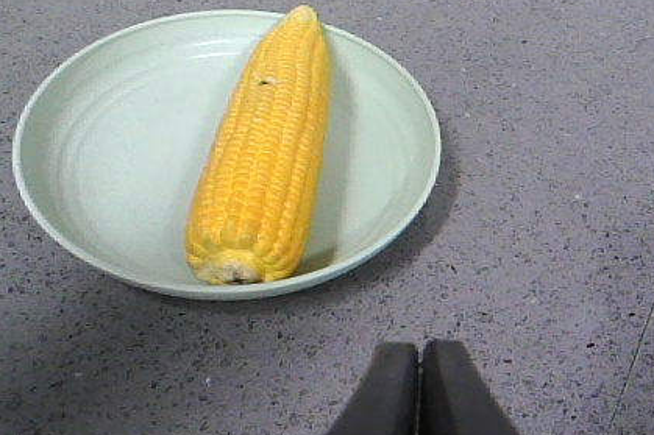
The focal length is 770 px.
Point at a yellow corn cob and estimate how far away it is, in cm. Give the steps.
Position in the image: (255, 195)
Edge pixels: (216, 136), (322, 157)
Apparent size = sqrt((322 - 216)^2 + (157 - 136)^2) = 108 px
Physical size: about 4.7 cm
Depth = focal length * physical size / apparent size = 770 * 4.7 / 108 = 33.5 cm
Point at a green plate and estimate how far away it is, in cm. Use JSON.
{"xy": [113, 141], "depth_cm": 37.8}
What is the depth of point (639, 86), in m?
0.477
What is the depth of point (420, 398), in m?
0.099
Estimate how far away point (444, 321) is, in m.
0.338
